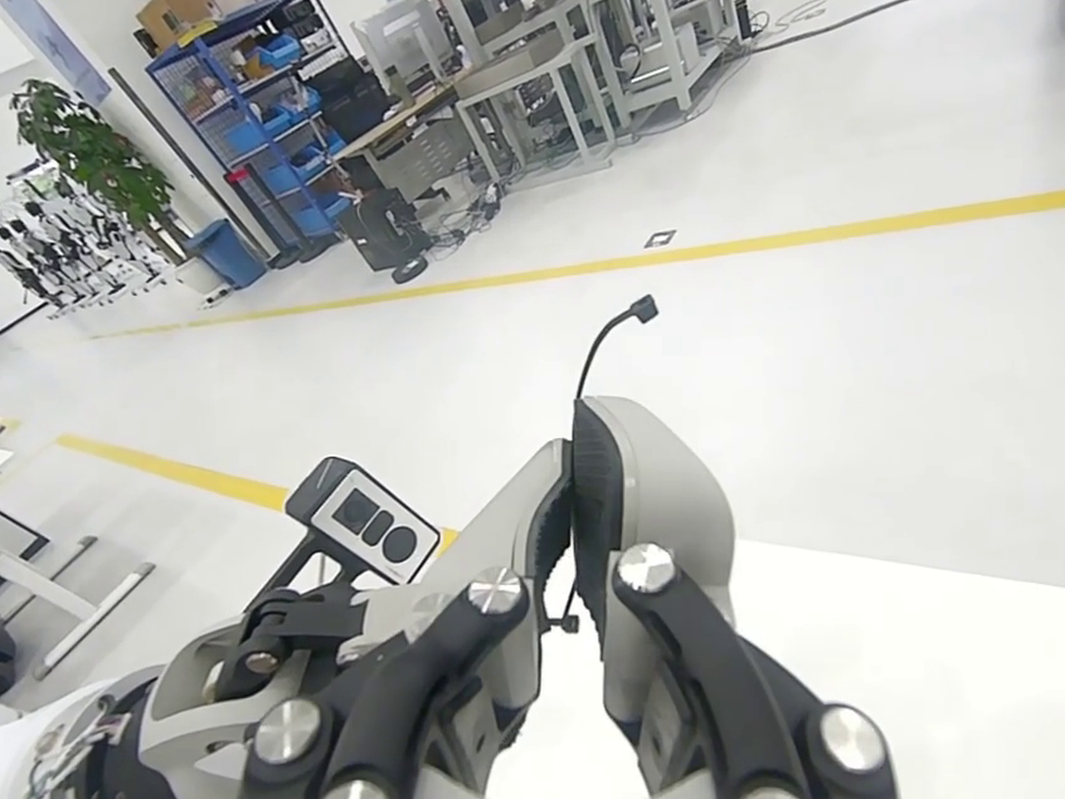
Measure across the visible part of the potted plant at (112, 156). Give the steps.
True span ≈ 51.9 cm
Edge pixels: (85, 190), (127, 139)
Span in the image = √((127 − 85)² + (190 − 139)²) = 66 px
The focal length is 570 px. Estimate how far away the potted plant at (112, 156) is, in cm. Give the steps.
Depth = focal length × true span ÷ span in the image = 570 × 51.9 ÷ 66 = 448.2 cm
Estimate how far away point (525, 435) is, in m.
1.894
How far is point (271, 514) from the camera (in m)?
2.202
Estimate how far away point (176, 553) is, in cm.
227.6
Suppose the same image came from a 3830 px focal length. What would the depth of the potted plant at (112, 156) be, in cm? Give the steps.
Depth = focal length × true span ÷ span in the image = 3830 × 51.9 ÷ 66 = 3011.8 cm
